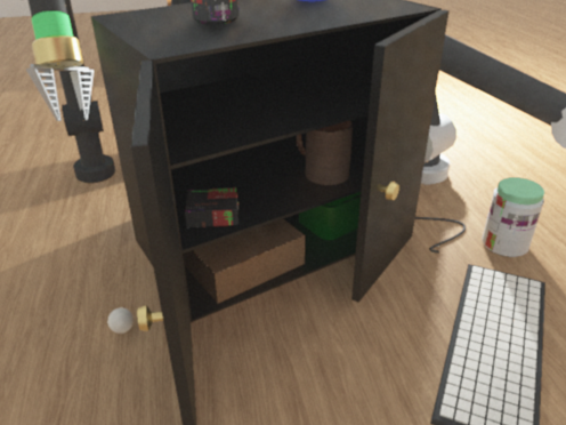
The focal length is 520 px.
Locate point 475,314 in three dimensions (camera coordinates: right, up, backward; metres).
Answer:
(0.312, -0.166, -0.846)

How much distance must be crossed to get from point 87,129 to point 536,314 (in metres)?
0.99

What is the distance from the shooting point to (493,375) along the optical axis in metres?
0.74

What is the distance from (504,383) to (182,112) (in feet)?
2.09

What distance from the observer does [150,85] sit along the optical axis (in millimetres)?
540

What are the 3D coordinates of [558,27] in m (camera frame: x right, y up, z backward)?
(1.267, 0.848, -2.426)

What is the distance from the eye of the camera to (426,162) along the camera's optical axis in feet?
4.01

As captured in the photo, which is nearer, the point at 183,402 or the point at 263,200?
the point at 183,402

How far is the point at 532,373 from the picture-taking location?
0.74 meters

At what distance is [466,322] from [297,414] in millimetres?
314

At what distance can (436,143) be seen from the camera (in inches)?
46.20

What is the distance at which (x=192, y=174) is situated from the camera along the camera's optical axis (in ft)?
3.19

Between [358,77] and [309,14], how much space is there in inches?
8.61

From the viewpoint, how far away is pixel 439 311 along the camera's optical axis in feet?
2.86

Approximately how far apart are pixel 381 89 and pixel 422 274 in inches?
15.91

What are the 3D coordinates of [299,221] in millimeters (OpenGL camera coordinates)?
(35, -18, -1086)

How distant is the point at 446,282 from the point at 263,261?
0.33 m

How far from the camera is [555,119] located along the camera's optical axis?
3.586ft

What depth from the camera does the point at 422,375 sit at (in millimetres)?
761
